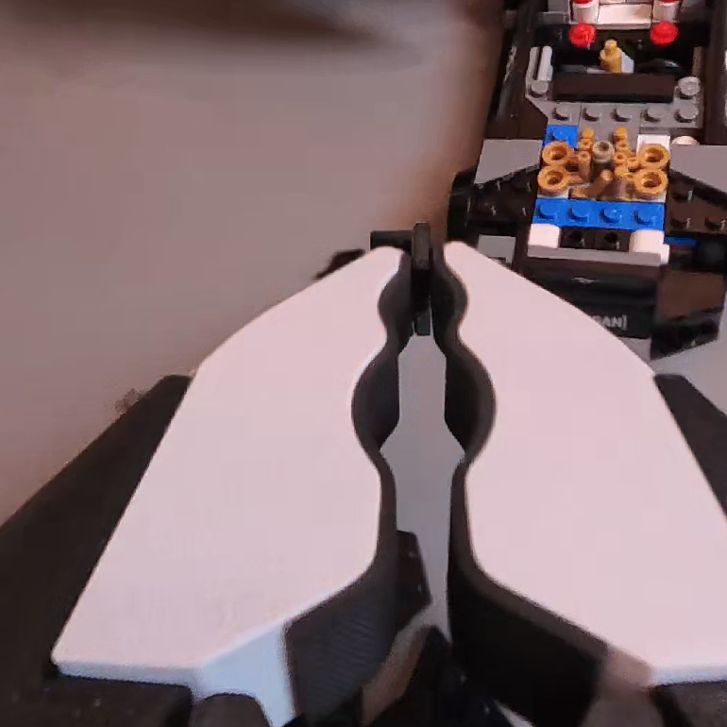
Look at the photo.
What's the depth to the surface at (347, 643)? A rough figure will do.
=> 7 cm
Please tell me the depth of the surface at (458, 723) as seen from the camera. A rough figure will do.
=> 17 cm
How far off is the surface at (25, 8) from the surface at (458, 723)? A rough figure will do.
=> 32 cm
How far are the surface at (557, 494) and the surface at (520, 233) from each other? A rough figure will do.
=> 12 cm
